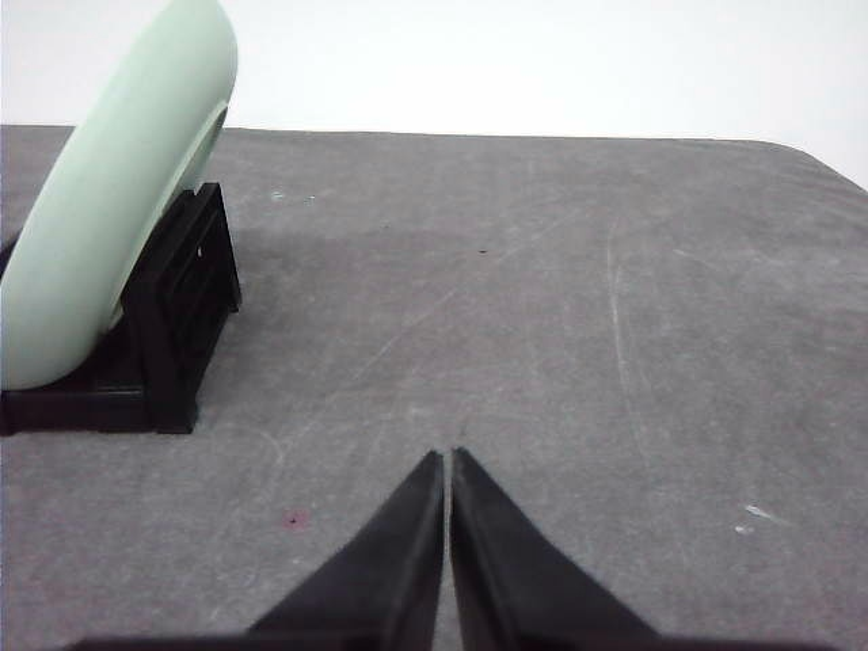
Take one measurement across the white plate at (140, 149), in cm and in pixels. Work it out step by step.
Real size ~ 4.3 cm
Edge pixels: (55, 161), (155, 222)
Size in the image = sqrt((155 - 55)**2 + (222 - 161)**2) = 117 px
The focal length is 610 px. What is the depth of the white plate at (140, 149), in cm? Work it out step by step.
Distance = focal length * real size / size in the image = 610 * 4.3 / 117 = 22.4 cm
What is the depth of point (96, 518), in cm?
24.7
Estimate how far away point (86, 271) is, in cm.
21.3
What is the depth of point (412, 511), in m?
0.094
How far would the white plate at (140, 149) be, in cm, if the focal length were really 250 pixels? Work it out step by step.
Distance = focal length * real size / size in the image = 250 * 4.3 / 117 = 9.2 cm
